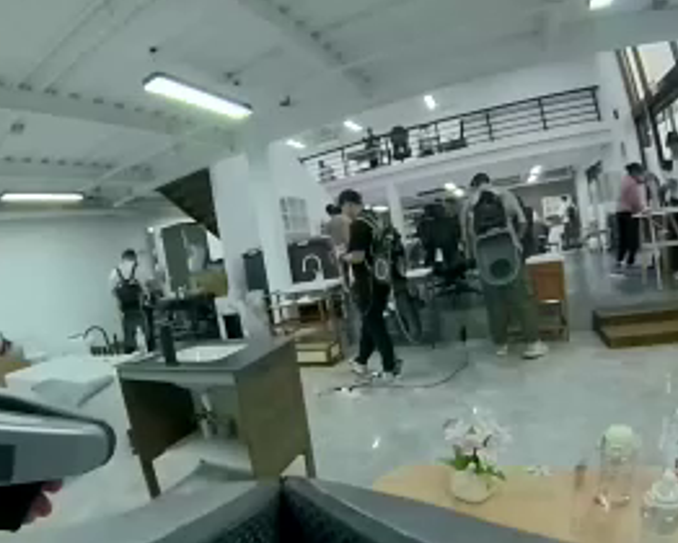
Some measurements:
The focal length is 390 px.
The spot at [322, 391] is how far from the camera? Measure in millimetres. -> 3065 mm
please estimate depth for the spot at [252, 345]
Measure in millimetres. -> 1726 mm
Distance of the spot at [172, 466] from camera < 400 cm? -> yes
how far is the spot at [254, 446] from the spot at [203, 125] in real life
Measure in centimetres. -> 371 cm
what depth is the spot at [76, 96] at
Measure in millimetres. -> 2763 mm
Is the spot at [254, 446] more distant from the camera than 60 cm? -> yes
